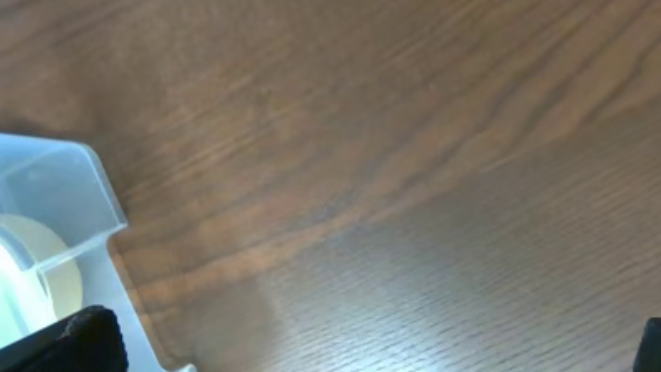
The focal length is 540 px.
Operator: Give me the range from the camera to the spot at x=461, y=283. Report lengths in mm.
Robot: That's 329 millimetres.
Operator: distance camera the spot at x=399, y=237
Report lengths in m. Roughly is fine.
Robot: About 0.33 metres from the camera.
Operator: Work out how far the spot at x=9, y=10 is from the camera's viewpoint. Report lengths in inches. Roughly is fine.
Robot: That's 15 inches.
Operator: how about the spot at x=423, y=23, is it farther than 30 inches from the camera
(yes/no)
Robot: no
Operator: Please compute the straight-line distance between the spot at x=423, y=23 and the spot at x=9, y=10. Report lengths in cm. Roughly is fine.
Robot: Just about 28 centimetres.
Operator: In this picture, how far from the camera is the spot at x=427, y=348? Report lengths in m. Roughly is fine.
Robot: Around 0.34 metres.
